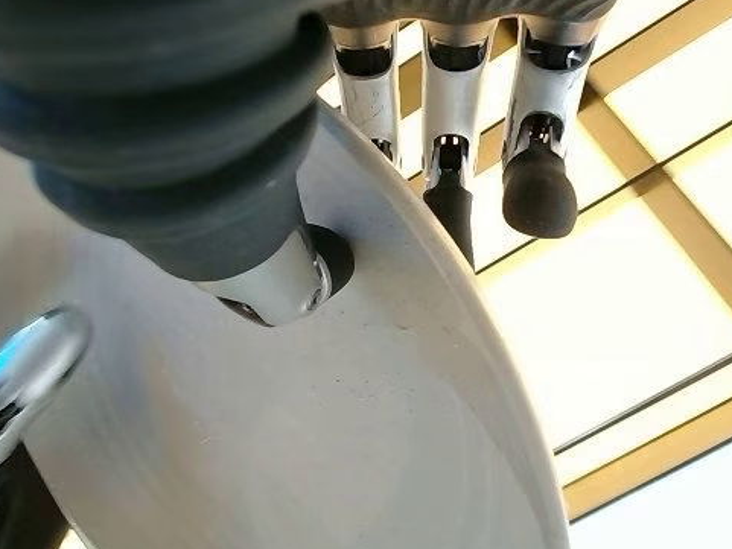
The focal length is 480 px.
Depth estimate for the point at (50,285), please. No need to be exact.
I'd estimate 19 cm.
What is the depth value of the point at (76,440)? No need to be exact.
Estimated at 20 cm.
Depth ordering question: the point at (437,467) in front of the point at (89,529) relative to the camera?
Yes.
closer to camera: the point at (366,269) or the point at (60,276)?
Looks like the point at (366,269).
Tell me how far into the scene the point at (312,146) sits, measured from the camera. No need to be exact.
10 cm.
